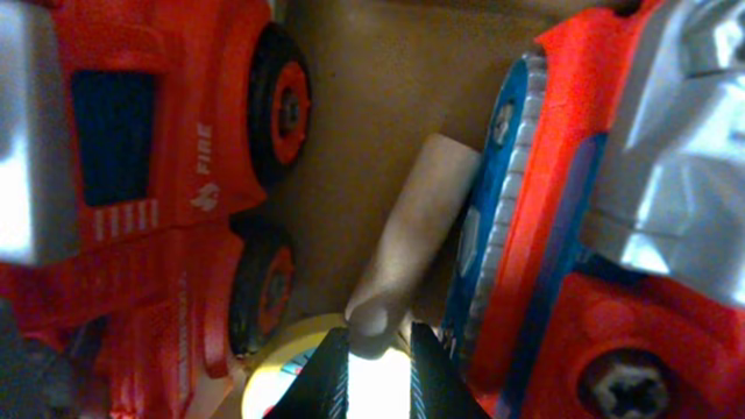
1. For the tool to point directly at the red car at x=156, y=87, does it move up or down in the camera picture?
Up, in the image.
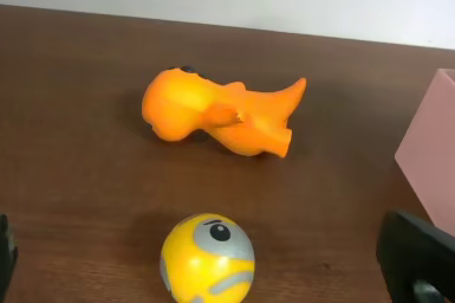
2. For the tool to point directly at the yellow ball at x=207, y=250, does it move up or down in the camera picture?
Down, in the image.
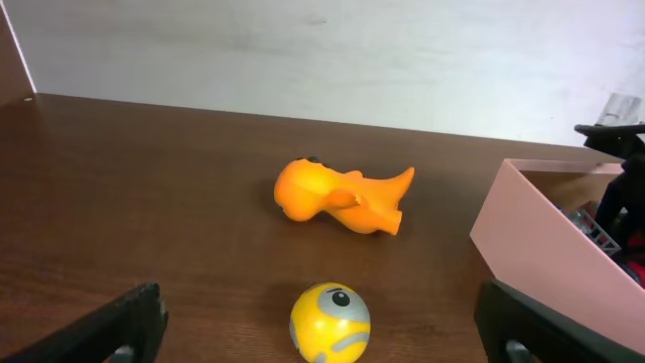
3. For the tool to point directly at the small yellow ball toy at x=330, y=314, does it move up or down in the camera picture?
Down, in the image.
